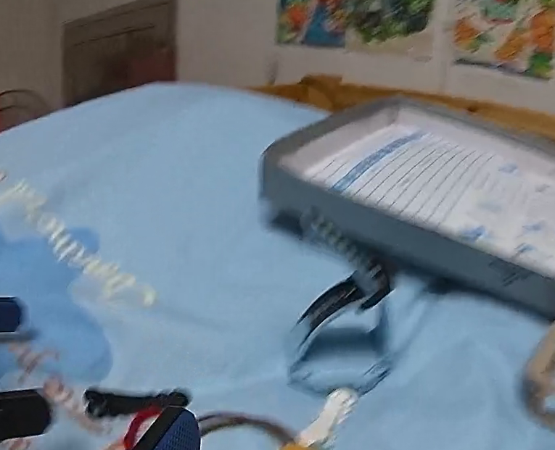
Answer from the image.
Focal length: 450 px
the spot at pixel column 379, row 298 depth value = 8.6 in
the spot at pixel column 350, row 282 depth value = 8.8 in
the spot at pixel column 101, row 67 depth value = 75.2 in
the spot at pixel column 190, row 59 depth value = 62.0 in
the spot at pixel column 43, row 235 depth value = 12.4 in
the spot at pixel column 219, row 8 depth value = 56.4 in
